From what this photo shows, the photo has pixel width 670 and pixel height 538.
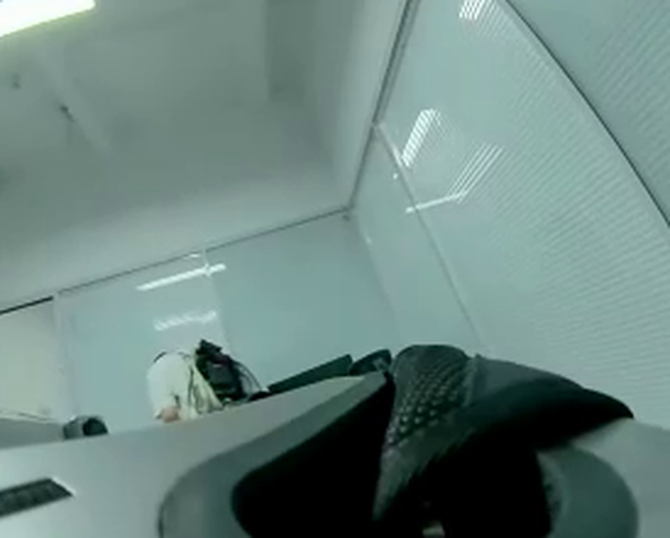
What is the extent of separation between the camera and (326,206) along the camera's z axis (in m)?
3.37

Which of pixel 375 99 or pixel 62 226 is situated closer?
pixel 375 99

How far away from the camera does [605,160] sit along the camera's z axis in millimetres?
761

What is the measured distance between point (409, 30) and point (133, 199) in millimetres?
3018

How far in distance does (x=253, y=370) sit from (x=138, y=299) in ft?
3.81

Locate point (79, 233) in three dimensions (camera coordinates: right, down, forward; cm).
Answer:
(-243.1, -24.3, 326.0)

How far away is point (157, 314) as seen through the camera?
3.08m

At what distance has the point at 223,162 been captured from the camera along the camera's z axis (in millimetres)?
3500

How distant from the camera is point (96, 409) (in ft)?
9.42

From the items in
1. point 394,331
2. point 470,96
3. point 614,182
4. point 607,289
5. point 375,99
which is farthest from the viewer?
point 394,331

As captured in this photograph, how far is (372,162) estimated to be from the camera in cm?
244.0

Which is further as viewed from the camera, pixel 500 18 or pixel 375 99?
pixel 375 99

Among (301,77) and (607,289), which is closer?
(607,289)

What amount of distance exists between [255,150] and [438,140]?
2461mm

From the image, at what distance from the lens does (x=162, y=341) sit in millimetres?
3021

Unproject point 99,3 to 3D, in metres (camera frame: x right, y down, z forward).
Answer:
(-1.900, -1.878, 2.176)

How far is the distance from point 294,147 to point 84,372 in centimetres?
277.6

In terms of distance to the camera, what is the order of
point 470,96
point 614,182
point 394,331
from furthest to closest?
point 394,331 > point 470,96 > point 614,182

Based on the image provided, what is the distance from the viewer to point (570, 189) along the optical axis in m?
0.91

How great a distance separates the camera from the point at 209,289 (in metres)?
3.14

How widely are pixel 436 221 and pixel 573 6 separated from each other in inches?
48.12

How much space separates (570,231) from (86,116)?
3883 mm

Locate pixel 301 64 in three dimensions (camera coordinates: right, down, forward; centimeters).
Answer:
(-37.9, -196.7, 326.5)
